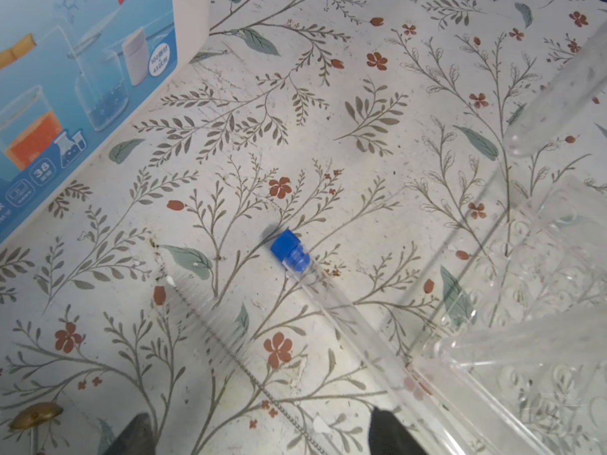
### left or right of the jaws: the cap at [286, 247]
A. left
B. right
B

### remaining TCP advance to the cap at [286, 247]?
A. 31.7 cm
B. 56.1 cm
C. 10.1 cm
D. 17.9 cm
C

